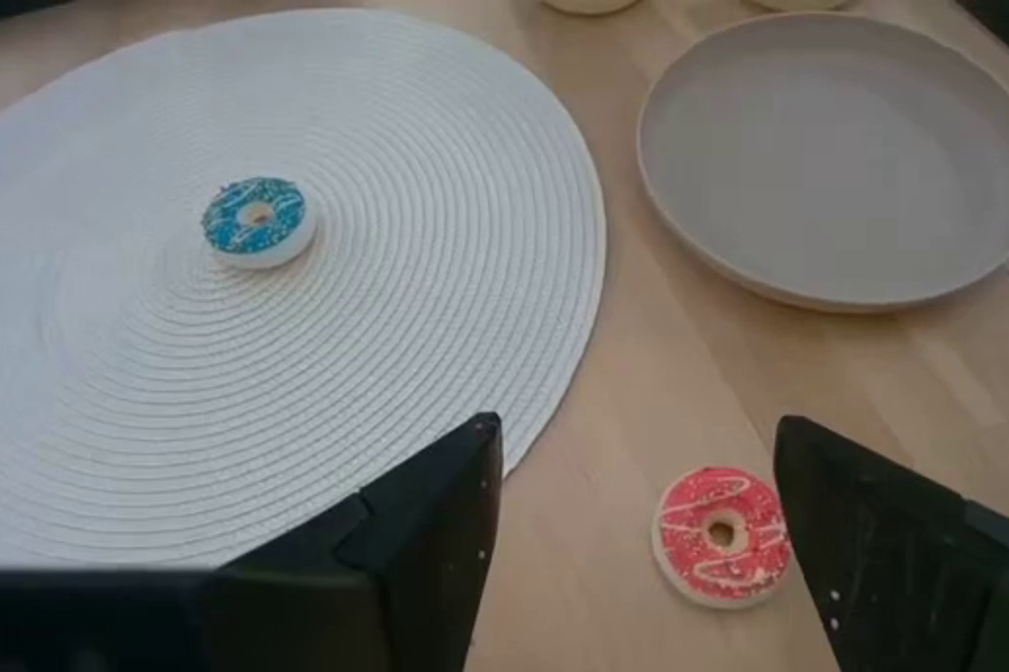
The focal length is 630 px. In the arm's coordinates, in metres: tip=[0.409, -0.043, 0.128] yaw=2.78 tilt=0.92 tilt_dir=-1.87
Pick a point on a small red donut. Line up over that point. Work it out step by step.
Small red donut: at (721, 532)
Going straight down, the gripper lands at: (644, 603)
Gap right in the picture: about 0.028 m
Gap up in the picture: about 0.022 m
Picture right, in the arm's axes = (cos(yaw), sin(yaw)) = (cos(2.78), sin(2.78)) = (-0.935, 0.354)
Picture up, in the arm's axes = (-sin(yaw), cos(yaw)) = (-0.354, -0.935)
Move = gap right * picture right + gap up * picture up = 0.028 * (-0.935, 0.354) + 0.022 * (-0.354, -0.935) = (-0.034, -0.011) m
New position = tip + move = (0.409, -0.043) + (-0.034, -0.011) = (0.375, -0.054) m
Distance to move = sqrt((-0.034)^2 + (-0.011)^2) = 0.036 m
Lined up before moving (within 0.02 m)? 0.036 >= 0.02, so no
